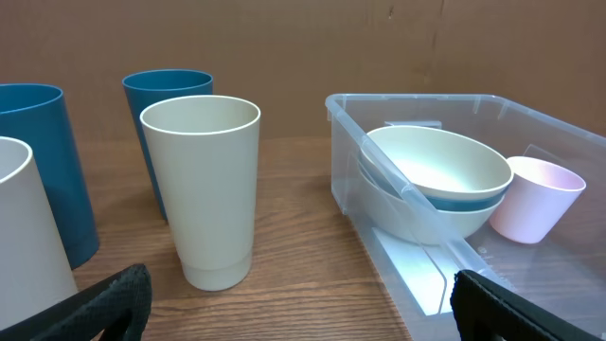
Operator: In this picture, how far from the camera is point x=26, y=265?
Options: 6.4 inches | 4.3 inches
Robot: 6.4 inches
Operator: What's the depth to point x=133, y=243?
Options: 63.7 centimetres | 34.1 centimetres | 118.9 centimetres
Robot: 34.1 centimetres
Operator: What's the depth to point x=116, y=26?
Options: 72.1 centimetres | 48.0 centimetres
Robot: 48.0 centimetres
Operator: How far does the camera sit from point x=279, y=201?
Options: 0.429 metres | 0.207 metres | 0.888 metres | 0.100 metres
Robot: 0.429 metres
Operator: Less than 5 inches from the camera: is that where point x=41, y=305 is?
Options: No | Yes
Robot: No
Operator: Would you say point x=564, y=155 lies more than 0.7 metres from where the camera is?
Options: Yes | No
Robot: No
